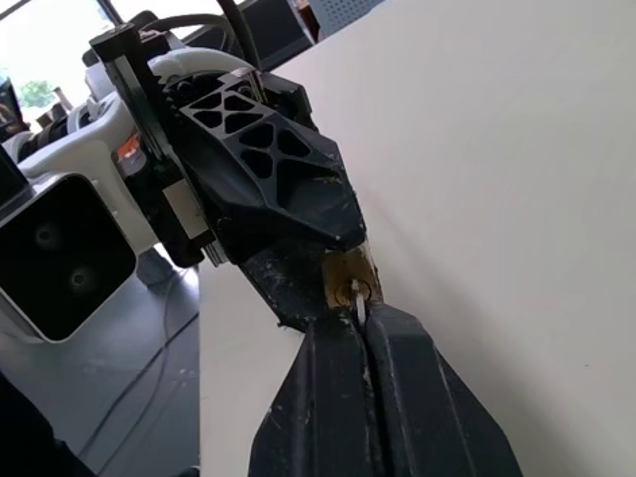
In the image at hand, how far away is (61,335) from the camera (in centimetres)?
15.8

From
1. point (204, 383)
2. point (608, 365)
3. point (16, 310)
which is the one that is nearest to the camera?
point (16, 310)

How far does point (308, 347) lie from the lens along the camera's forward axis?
76mm

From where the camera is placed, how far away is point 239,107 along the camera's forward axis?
140mm

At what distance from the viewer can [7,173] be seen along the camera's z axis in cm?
14.5

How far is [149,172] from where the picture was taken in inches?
6.17

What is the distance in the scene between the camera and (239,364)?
0.964ft

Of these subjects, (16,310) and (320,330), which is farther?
(16,310)

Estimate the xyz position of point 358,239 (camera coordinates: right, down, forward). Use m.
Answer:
(0.007, 0.000, 0.100)

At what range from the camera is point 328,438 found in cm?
6.0

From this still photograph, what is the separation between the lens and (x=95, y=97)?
0.629 feet

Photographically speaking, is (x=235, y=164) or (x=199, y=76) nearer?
(x=235, y=164)

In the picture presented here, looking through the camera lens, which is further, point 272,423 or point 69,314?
point 69,314

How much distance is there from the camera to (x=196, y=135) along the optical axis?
14.0 cm

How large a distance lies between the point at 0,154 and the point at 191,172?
0.05m

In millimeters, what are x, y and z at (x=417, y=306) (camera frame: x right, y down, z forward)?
(49, 33, 261)

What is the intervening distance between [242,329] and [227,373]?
3.1 cm

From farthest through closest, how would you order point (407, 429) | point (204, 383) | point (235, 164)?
point (204, 383) > point (235, 164) > point (407, 429)

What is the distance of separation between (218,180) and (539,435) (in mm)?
147

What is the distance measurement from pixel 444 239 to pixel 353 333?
0.22 m

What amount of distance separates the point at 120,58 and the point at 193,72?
0.04 metres

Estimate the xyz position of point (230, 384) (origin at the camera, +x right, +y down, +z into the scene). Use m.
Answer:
(-0.048, 0.080, 0.285)

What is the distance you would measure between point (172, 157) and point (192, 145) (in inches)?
0.47
